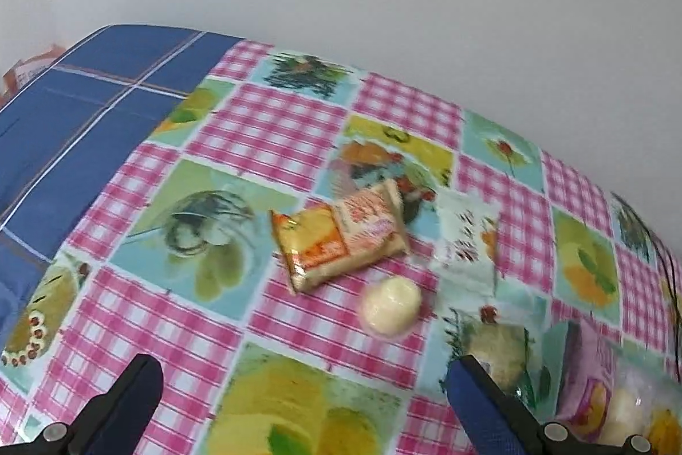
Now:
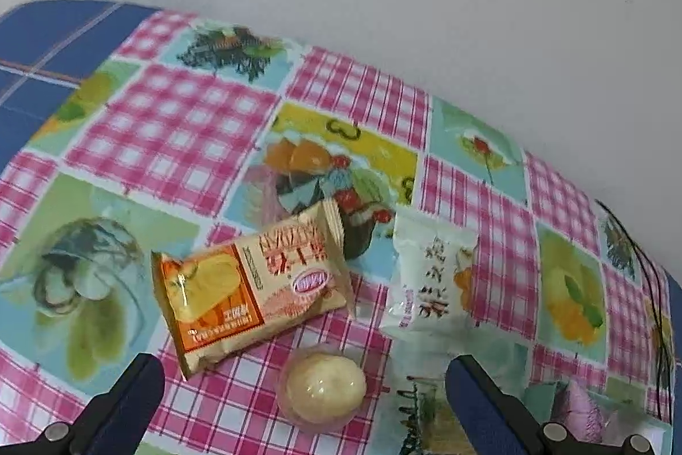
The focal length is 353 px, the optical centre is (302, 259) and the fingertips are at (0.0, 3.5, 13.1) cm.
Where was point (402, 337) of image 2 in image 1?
[445, 277]
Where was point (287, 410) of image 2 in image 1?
[363, 323]
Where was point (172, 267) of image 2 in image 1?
[283, 218]
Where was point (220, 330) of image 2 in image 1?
[320, 258]
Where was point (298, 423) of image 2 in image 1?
[371, 334]
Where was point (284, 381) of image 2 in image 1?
[361, 303]
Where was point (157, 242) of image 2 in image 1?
[266, 207]
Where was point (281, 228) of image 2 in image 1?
[359, 194]
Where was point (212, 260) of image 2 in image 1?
[313, 213]
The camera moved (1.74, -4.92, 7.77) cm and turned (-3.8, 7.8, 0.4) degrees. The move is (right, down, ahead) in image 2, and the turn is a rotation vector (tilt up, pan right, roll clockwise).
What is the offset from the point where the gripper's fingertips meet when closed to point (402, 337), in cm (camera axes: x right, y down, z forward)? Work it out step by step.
Same point in image 1: (445, 277)
Lens distortion: small
Without the rotation = (445, 277) rotated by (3.8, -7.8, -0.4) degrees = (392, 252)
Disparity in y = 252 − 337 = -85 px
Pixels from centre = 252 − 259 = -7 px
Depth = (focal length × move down − pixels from centre × move ahead) / disparity = (353 × (-4.92) − (-7) × 7.77) / (-85) = (-1736.76 − (-54.39)) / (-85) = -1682.37 / (-85) = 19.8 cm
Right of the camera ≈ 5.9 cm
Down from the camera ≈ 4.6 cm
From the fingertips = (right, down, depth) − fingertips = (5.9, 4.6, 19.8) − (0.0, 3.5, 13.1) = (5.9, 1.1, 6.7) cm
Between the fingers? no
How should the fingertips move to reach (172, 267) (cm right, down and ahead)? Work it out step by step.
Same point in image 1: (283, 218)
Lens distortion: small
Without the rotation = (283, 218) rotated by (3.8, -7.8, -0.4) degrees = (233, 193)
Disparity in y = 193 − 267 = -74 px
Pixels from centre = 193 − 259 = -66 px
Depth = (focal length × move down − pixels from centre × move ahead) / disparity = (353 × (-4.92) − (-66) × 7.77) / (-74) = (-1736.76 − (-512.82)) / (-74) = -1223.94 / (-74) = 16.5 cm
Right of the camera ≈ -6.4 cm
Down from the camera ≈ 0.4 cm
From the fingertips = (right, down, depth) − fingertips = (-6.4, 0.4, 16.5) − (0.0, 3.5, 13.1) = (-6.4, -3.1, 3.4) cm
Between the fingers? no
